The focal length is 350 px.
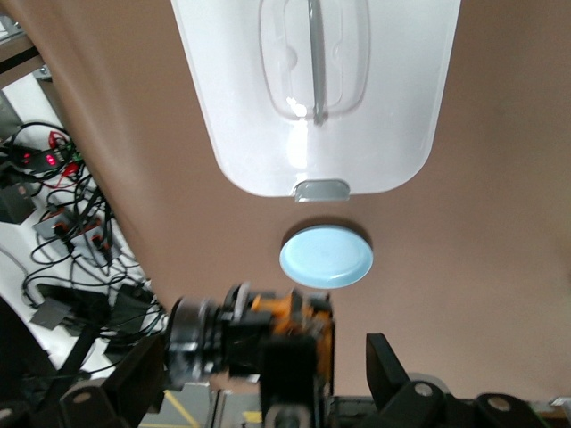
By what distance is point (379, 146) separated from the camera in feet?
1.212

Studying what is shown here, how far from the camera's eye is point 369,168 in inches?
15.29

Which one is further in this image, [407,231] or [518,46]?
[407,231]

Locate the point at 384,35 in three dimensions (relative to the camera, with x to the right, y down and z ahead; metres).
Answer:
(0.084, -0.156, 0.296)

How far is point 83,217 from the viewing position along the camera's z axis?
0.654 meters

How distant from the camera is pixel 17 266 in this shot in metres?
0.781

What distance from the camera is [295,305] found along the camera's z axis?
211 millimetres

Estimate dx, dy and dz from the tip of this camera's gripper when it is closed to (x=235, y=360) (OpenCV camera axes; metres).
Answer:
(-0.019, 0.025, 0.038)

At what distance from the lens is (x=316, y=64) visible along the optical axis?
316 millimetres

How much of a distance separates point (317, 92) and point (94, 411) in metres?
0.307

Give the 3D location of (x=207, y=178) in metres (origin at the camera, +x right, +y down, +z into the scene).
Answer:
(-0.137, -0.063, 0.593)

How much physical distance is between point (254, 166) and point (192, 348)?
0.239 meters

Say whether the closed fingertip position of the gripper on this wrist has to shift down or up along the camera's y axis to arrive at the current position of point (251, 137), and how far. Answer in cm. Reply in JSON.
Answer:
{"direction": "up", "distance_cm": 14.4}

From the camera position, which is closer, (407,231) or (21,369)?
(407,231)

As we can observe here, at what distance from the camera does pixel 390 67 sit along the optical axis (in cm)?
31.4

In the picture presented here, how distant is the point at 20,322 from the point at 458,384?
1.173 metres

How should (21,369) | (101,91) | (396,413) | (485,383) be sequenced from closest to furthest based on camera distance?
1. (396,413)
2. (101,91)
3. (21,369)
4. (485,383)

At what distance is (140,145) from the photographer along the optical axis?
559 mm

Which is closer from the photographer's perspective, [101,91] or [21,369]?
[101,91]

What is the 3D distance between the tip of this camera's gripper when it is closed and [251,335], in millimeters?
41

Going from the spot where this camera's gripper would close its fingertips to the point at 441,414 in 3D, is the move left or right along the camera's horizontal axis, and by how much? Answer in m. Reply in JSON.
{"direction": "right", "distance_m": 0.054}

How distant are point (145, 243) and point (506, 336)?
2.936 feet

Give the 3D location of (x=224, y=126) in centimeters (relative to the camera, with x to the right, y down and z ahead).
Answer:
(-6.7, -9.5, 36.6)

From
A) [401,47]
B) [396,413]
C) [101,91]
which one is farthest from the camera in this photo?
[101,91]

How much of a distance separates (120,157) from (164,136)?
0.095 meters

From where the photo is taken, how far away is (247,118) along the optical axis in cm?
35.9

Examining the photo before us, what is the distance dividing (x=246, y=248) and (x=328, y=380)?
0.514 meters
